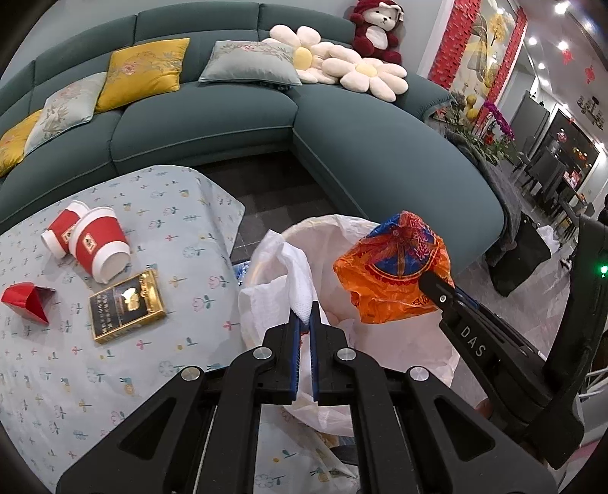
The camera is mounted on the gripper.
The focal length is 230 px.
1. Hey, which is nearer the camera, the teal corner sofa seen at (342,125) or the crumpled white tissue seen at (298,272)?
crumpled white tissue
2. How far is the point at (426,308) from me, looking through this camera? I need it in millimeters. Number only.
168
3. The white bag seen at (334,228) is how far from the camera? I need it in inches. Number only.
11.5
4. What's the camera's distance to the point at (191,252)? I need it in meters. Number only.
0.251
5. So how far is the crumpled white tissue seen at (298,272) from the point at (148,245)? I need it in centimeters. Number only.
22.2
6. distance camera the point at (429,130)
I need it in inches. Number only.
32.7
